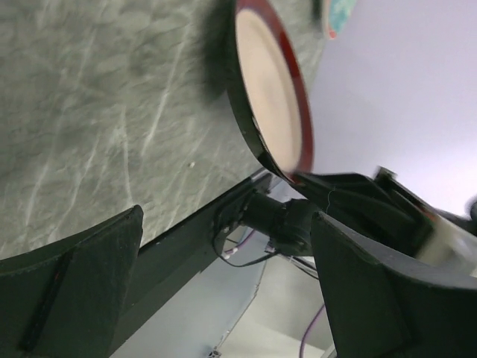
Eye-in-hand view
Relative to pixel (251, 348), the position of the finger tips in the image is higher.
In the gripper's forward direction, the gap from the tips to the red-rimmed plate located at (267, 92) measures 21 cm.
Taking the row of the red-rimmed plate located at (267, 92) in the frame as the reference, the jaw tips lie below it.
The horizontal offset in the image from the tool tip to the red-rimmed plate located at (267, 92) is 4 cm to the right.
